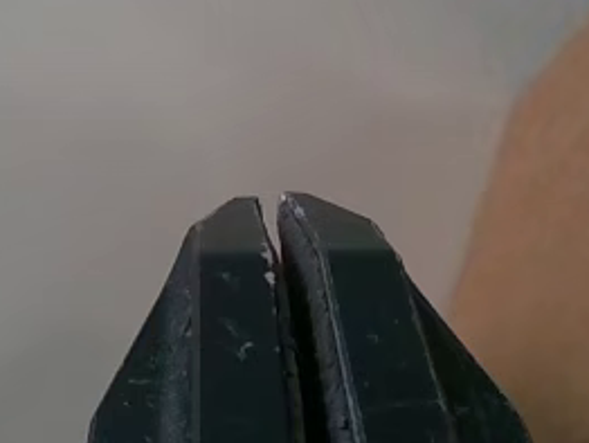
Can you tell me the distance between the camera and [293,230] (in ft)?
0.27

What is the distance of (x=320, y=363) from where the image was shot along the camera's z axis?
6.9 cm

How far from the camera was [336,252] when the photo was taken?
0.08 metres

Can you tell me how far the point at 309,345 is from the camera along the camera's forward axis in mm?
71

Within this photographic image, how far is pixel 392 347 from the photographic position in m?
0.07

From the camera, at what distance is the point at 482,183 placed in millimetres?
157

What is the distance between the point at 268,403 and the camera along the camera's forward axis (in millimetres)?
64

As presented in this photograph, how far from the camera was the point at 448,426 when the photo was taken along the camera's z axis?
0.06m
